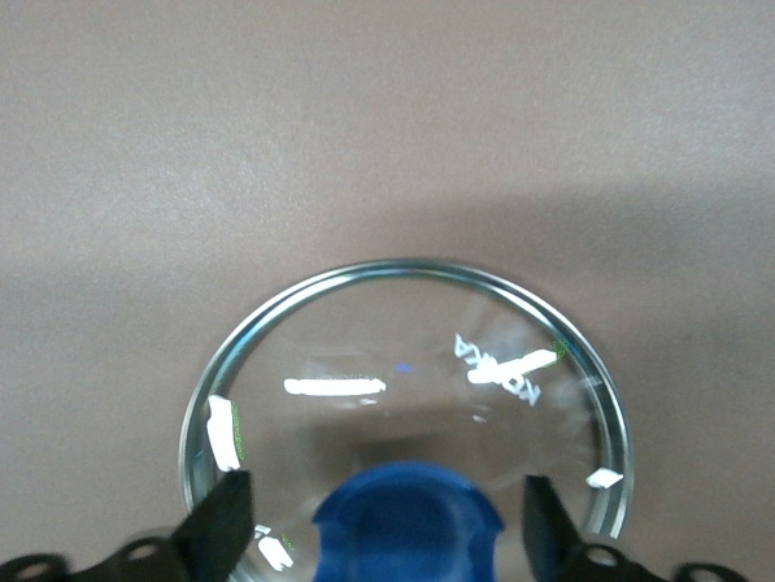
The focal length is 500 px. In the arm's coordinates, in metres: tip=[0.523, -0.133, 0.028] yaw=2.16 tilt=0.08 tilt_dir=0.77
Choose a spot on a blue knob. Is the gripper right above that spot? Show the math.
Blue knob: pixel (408, 541)
Where the gripper would land: (387, 507)
Gap right in the image ~ 0.006 m
Gap up in the image ~ -0.003 m
Image right, in the arm's axes = (cos(yaw), sin(yaw)) = (cos(2.16), sin(2.16)) = (-0.556, 0.831)
Image up, in the arm's axes = (-sin(yaw), cos(yaw)) = (-0.831, -0.556)
Move = gap right * image right + gap up * image up = 0.006 * (-0.556, 0.831) + (-0.003) * (-0.831, -0.556) = (-0.001, 0.007) m
Goal = tip + move = (0.523, -0.133) + (-0.001, 0.007) = (0.522, -0.126) m
Length of the move = sqrt((-0.001)**2 + 0.007**2) = 0.007 m
Lined up (within 0.02 m)? 0.007 < 0.02, so yes
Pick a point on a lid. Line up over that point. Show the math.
Lid: pixel (417, 390)
Where the gripper would land: (387, 507)
Gap right in the image ~ 0.010 m
Gap up in the image ~ 0.029 m
Image right, in the arm's axes = (cos(yaw), sin(yaw)) = (cos(2.16), sin(2.16)) = (-0.556, 0.831)
Image up, in the arm's axes = (-sin(yaw), cos(yaw)) = (-0.831, -0.556)
Move = gap right * image right + gap up * image up = 0.010 * (-0.556, 0.831) + 0.029 * (-0.831, -0.556) = (-0.030, -0.008) m
Goal = tip + move = (0.523, -0.133) + (-0.030, -0.008) = (0.493, -0.141) m
Length of the move = sqrt((-0.030)**2 + (-0.008)**2) = 0.031 m
Lined up before the move (within 0.02 m)? 0.031 >= 0.02, so no
